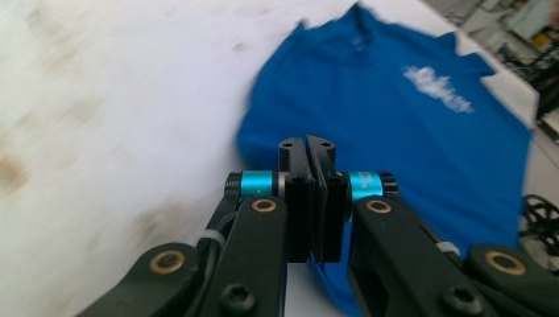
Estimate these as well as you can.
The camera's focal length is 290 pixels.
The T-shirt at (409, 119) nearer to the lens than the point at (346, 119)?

no

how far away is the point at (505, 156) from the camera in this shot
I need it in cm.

30.8 cm

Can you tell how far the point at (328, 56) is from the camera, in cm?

26.8 cm

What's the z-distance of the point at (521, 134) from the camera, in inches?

14.2 in

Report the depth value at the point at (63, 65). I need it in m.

0.158 m

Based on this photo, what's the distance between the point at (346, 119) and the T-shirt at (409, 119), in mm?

82 mm

